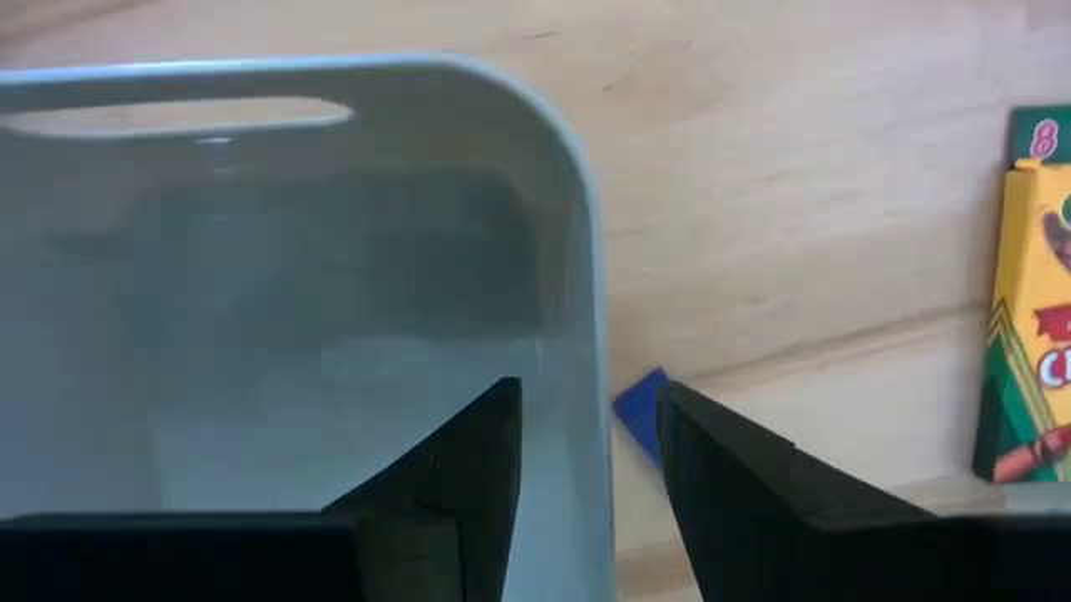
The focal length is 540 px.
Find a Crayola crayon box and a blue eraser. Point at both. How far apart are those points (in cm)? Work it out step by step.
Crayola crayon box: at (1024, 418), depth ≈ 16.6 cm
Blue eraser: at (633, 403), depth ≈ 16.8 cm
Offset across the image ≈ 12.1 cm
Depth offset = 16.8 − 16.6 = 0.2 cm
Total distance = √(offset across the image² + depth offset²) = √(12.1² + 0.2²) = 12.1 cm
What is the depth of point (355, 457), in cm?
16.8
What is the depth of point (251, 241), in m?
0.15
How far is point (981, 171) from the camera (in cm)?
15.9
